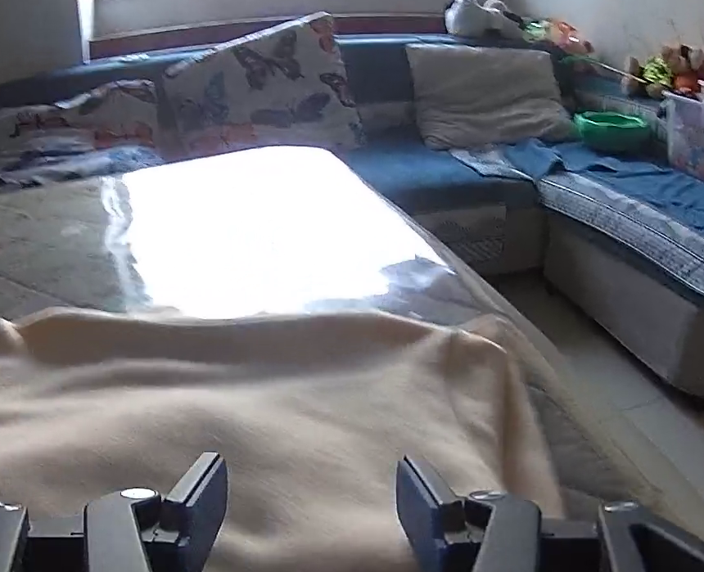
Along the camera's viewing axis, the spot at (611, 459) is 0.2m out.
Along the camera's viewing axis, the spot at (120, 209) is 0.5m out.
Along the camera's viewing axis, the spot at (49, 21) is 1.8m out.
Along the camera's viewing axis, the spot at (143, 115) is 1.9m out.
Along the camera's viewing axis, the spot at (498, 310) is 0.3m out.
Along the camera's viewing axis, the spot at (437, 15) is 2.7m out.
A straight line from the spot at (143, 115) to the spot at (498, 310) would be 1.8m long.
